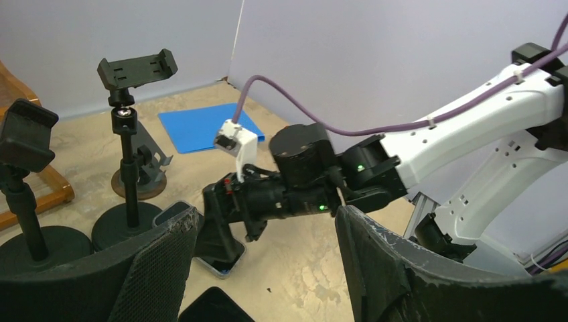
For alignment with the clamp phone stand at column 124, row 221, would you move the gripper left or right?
left
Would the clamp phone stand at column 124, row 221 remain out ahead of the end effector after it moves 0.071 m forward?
yep
